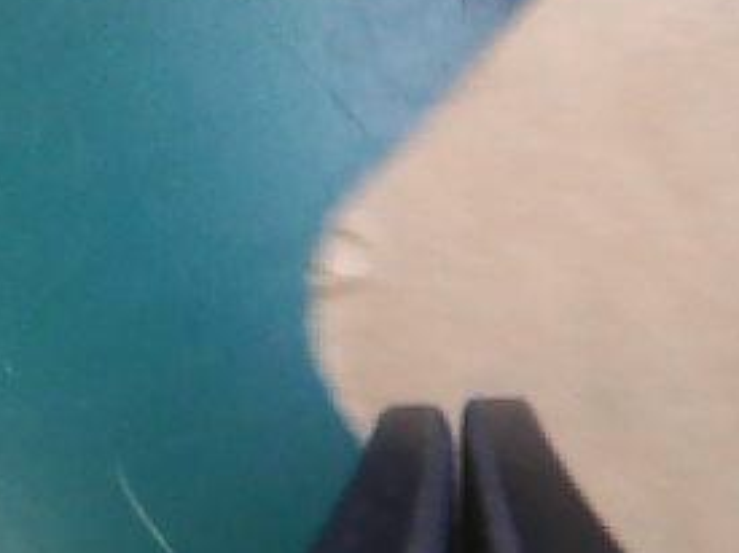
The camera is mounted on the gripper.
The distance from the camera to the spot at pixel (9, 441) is 10.3 inches.
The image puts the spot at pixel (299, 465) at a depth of 10.0 inches.
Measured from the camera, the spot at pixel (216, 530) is 10.0 inches away.
